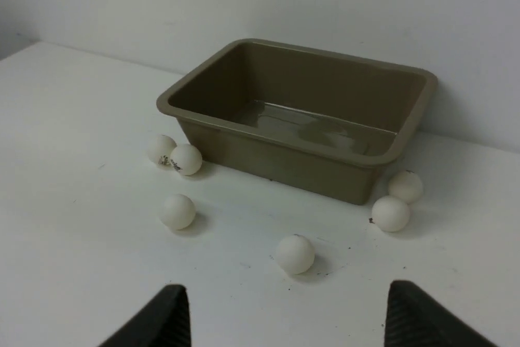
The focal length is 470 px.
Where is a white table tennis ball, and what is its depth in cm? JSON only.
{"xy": [295, 251], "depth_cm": 46.0}
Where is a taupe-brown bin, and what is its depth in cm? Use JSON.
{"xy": [299, 115], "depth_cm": 70.7}
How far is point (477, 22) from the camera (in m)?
0.56
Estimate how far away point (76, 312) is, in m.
0.46
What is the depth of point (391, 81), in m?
0.62
